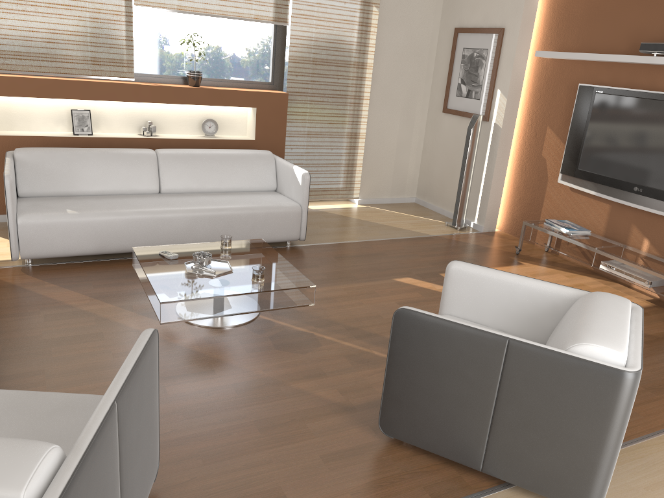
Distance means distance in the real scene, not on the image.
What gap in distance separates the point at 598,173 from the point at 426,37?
99.8 inches

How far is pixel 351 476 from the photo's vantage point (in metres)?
2.31

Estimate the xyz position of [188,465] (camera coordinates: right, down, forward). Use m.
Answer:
(-0.57, 0.86, 2.29)

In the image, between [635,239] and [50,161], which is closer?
[50,161]

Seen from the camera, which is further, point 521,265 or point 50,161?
point 521,265

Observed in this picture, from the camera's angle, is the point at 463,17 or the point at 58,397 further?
the point at 463,17

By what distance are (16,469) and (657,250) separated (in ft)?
15.4

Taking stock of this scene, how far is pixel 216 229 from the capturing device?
4.55 meters

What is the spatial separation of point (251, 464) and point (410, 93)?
505 centimetres

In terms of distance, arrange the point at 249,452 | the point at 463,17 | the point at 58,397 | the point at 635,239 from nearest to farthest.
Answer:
the point at 58,397 → the point at 249,452 → the point at 635,239 → the point at 463,17

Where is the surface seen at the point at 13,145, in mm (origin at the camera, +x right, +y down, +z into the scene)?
(-2645, -858, 4772)

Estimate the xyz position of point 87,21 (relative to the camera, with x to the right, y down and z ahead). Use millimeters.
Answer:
(-2042, -1896, 4797)

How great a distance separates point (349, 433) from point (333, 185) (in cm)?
410

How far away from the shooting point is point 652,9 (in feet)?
14.7

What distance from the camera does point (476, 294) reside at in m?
2.89

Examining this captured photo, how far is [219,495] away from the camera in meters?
2.15

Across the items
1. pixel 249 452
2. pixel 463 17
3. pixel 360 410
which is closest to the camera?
pixel 249 452

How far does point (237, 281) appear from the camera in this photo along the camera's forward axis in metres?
3.35

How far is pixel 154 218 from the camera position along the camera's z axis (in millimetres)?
4295

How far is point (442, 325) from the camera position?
2.25 meters

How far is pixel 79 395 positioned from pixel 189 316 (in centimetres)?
109

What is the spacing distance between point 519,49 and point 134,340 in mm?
4343

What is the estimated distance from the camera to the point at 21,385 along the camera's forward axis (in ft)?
8.85
